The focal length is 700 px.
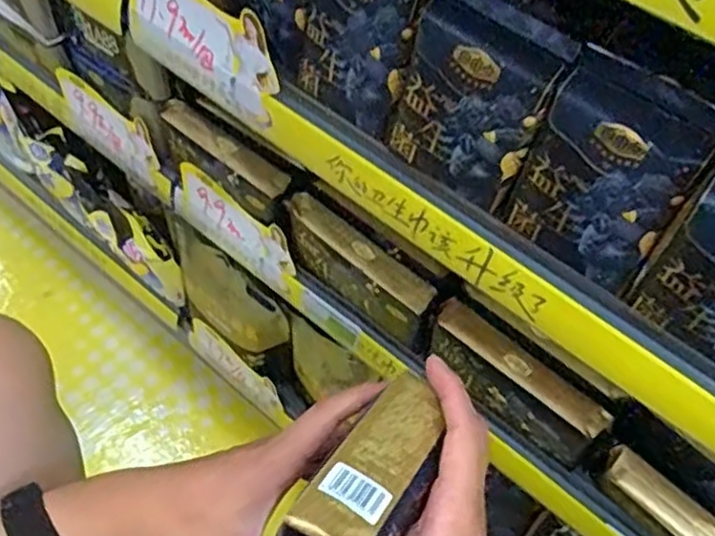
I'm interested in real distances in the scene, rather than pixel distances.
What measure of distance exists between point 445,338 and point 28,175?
813mm

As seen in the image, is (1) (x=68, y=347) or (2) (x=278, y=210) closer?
(2) (x=278, y=210)

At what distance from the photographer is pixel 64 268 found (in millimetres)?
1230

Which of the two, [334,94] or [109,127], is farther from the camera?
[109,127]

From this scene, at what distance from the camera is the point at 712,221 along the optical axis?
343 mm

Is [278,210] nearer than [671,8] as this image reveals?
No

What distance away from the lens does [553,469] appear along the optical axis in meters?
0.630

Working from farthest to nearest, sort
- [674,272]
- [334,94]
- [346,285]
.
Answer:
[346,285]
[334,94]
[674,272]

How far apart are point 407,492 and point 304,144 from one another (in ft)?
0.973

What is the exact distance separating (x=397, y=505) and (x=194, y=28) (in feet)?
1.364

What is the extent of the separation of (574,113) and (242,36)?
271 millimetres

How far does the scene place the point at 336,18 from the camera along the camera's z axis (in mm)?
468

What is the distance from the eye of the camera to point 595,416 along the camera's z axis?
58.0cm

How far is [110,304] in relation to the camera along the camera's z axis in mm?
1213

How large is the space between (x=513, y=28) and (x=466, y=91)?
0.142 feet

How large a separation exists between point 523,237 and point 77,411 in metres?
0.893

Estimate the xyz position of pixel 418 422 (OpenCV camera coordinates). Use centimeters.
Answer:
(3.4, 8.5, 38.5)

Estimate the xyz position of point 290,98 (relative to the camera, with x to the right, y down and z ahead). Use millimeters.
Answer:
(-52, -132, 544)

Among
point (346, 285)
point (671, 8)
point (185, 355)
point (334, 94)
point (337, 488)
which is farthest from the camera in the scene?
point (185, 355)

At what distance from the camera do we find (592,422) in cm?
57.8

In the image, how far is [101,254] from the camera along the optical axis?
1123 millimetres

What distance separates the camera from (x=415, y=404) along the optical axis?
1.295 ft

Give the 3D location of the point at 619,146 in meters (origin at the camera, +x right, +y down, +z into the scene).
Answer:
(0.141, -0.066, 0.377)
